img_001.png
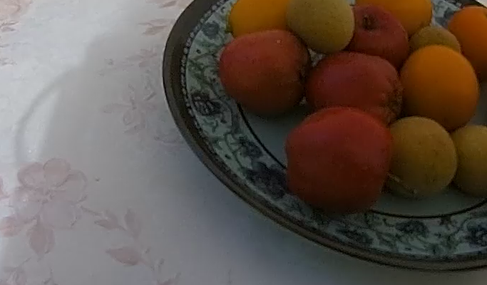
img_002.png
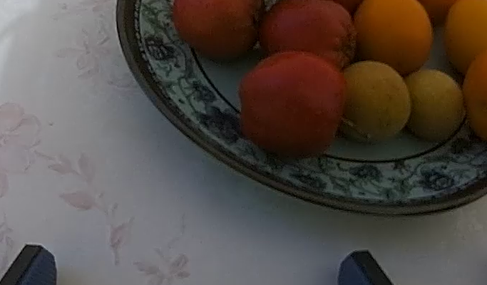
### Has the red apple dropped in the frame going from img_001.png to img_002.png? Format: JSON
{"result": "no"}

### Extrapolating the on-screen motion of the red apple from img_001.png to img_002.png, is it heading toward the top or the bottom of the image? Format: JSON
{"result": "the top"}

